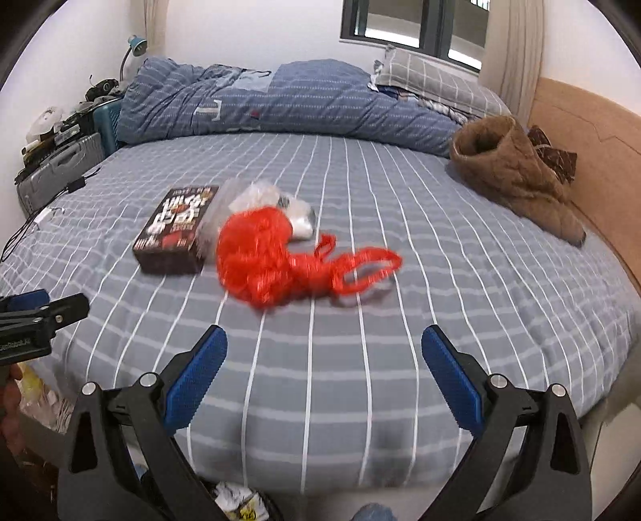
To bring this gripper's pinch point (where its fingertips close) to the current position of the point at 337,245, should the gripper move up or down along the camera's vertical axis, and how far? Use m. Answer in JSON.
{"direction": "up", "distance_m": 0.057}

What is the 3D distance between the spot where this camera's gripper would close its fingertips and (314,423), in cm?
9.4

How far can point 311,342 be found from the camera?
8.54 inches

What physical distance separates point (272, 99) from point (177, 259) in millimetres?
731

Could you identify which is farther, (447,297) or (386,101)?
(386,101)

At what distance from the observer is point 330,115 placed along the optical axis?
751mm

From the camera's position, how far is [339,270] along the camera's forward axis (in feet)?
0.816

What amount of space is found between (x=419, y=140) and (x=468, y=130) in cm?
24.6

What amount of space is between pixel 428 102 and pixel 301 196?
2.443 ft

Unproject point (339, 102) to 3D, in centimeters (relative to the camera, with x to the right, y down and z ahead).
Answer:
(4.5, -54.9, 72.5)

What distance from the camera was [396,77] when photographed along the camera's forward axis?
724 millimetres

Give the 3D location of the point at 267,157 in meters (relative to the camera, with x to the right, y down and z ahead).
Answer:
(-0.159, -0.280, 0.613)

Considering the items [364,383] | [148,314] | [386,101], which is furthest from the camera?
[386,101]

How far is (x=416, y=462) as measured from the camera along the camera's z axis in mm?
149

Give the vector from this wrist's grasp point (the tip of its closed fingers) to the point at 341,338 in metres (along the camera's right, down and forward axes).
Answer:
(0.013, 0.034, 0.092)

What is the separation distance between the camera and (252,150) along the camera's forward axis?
2.169ft

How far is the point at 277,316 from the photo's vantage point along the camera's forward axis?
0.239 meters

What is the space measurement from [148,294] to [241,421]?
0.191 meters

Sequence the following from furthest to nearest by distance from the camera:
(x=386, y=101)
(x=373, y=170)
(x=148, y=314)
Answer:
(x=386, y=101) > (x=373, y=170) > (x=148, y=314)

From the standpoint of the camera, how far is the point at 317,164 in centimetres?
59.1

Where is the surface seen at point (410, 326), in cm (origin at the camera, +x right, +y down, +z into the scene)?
(8.7, 6.7, 24.0)

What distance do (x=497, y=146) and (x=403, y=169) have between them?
0.938 ft

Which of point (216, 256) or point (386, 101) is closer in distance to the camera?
point (216, 256)

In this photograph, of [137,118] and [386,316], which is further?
[137,118]

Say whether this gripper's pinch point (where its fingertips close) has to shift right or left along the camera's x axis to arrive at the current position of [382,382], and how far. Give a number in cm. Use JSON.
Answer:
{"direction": "right", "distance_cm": 4.6}

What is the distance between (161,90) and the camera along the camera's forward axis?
2.104 ft

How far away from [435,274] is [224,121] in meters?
0.889
